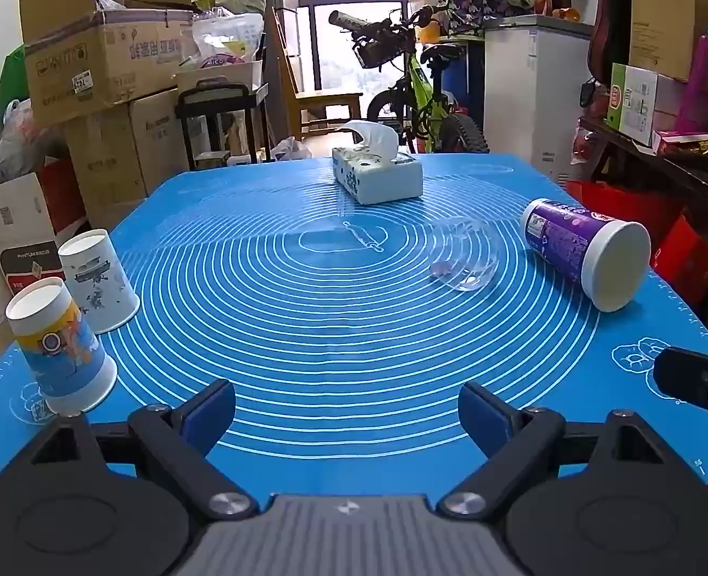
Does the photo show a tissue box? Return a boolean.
True
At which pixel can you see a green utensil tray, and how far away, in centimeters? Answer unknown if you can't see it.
unknown
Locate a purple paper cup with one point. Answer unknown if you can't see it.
(582,251)
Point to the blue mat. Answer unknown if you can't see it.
(338,326)
